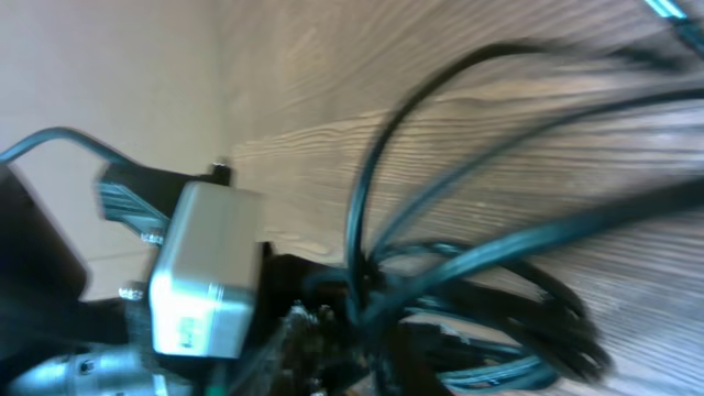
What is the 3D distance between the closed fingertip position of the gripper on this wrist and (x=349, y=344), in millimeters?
52

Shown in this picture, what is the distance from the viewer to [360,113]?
375 millimetres

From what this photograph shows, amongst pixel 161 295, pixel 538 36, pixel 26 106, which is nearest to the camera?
pixel 161 295

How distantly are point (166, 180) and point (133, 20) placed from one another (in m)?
0.796

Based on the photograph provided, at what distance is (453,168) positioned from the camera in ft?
0.906

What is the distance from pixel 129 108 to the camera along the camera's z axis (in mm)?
726

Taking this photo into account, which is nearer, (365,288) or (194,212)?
(194,212)

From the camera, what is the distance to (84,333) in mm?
151

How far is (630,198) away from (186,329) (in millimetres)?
210

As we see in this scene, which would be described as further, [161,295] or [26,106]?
[26,106]

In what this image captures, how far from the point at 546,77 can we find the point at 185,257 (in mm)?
216

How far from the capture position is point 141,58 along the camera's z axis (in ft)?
2.412

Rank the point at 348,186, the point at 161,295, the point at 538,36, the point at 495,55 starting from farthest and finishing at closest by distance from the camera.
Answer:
1. the point at 348,186
2. the point at 495,55
3. the point at 538,36
4. the point at 161,295

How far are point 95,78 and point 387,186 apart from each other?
0.671m

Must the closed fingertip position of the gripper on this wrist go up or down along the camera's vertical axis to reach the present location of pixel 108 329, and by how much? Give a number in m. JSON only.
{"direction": "down", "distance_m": 0.024}

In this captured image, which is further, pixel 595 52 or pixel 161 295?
pixel 595 52

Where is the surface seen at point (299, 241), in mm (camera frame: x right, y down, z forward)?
(-75, 70, 548)

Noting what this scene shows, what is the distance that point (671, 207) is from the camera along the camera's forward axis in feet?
0.550

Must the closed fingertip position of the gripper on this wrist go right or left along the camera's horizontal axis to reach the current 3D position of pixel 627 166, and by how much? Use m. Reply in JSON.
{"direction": "right", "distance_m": 0.142}

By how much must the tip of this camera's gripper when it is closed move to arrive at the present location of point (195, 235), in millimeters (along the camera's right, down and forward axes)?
(-41, -24, 2)

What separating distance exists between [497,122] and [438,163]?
61 mm

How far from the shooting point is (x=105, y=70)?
70.0 cm

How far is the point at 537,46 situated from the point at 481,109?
0.052 meters

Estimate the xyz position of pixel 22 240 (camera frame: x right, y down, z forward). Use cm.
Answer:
(-11.9, 1.6, 12.9)

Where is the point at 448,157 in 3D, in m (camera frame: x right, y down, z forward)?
(0.078, -0.030, 0.280)

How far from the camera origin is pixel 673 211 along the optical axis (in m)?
0.167

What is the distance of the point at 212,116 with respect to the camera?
0.825m
